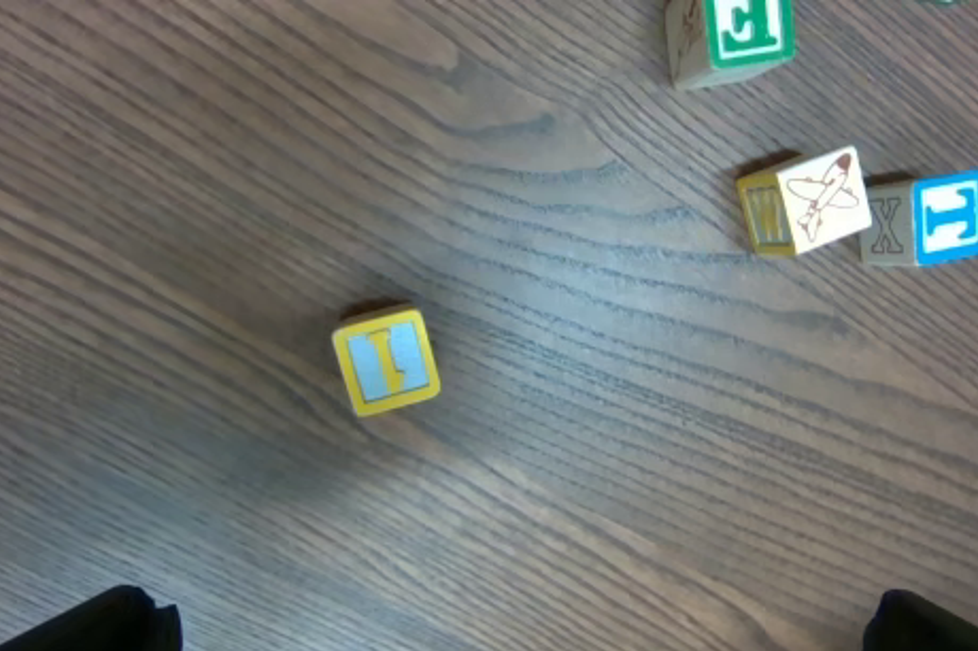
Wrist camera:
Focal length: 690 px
Which direction and how far sideways to align the fingertips with the loose yellow cube at (x=385, y=360) (meters)? A rough figure will do. Count right as positive. -> -0.04
How far away along the pointing direction is the loose yellow cube at (x=385, y=360) from the gripper fingertips (meters)? A rough figure will do. -> 0.14
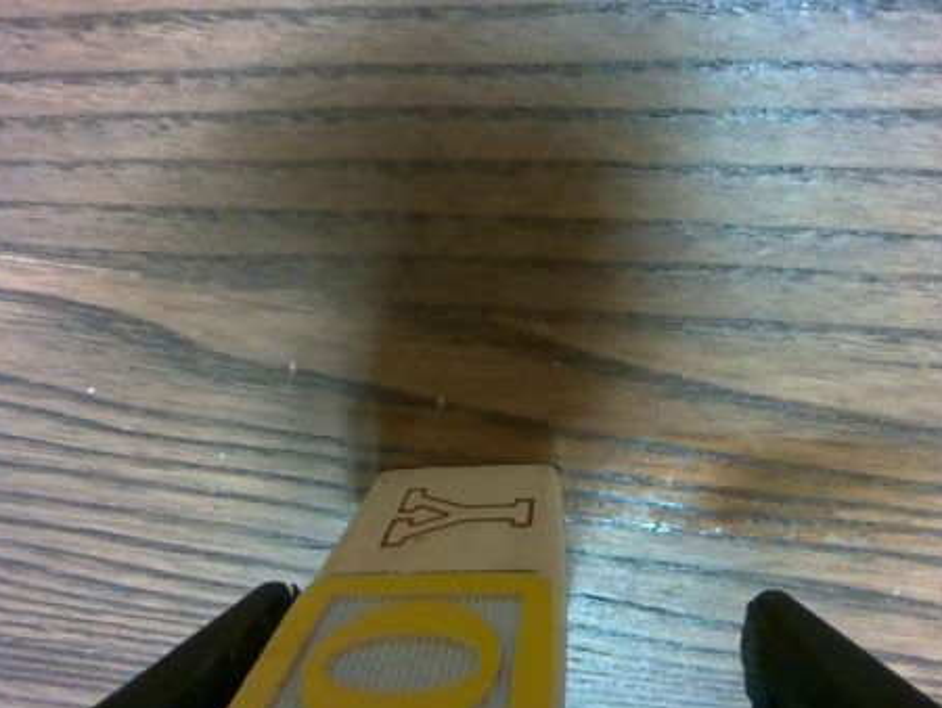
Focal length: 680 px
Which direction and how far sideways to align the fingertips with the wooden cube at (x=438, y=642) (meters)? A rough figure will do. Positive means right. -> -0.01
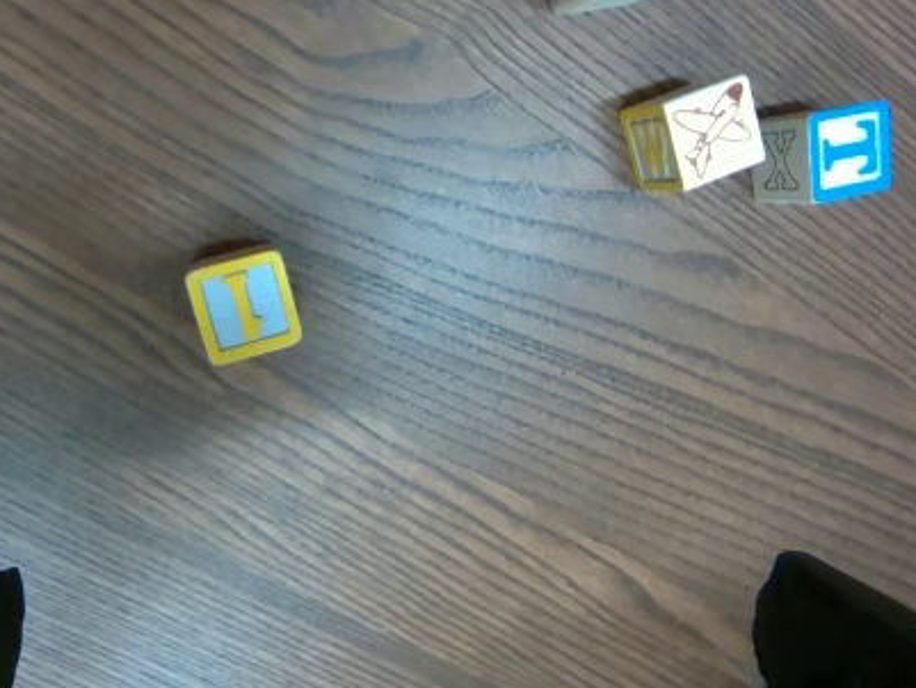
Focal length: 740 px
Which direction and how far sideways to align the fingertips with the yellow cube at (x=243, y=305) (meters)? A rough figure will do. Count right as positive. -> -0.04
